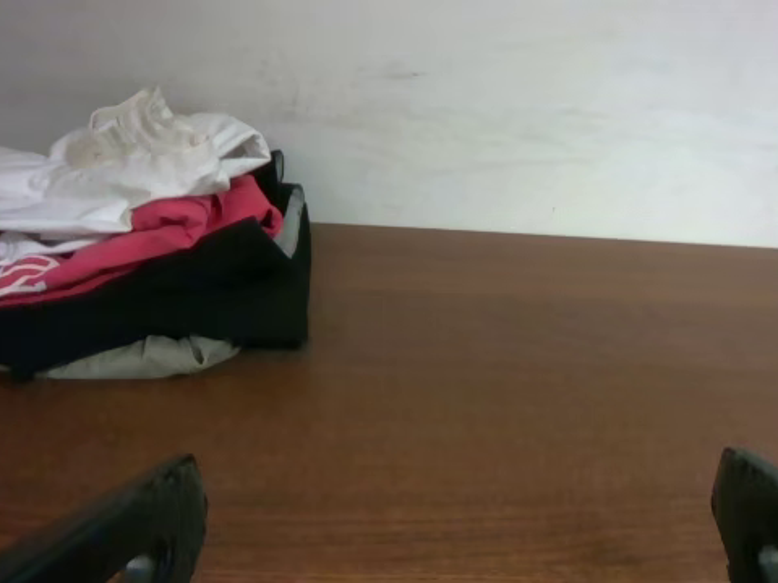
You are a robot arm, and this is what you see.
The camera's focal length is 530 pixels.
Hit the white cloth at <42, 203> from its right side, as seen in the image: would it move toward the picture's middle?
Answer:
No.
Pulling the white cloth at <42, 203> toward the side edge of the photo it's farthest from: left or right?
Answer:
Right.
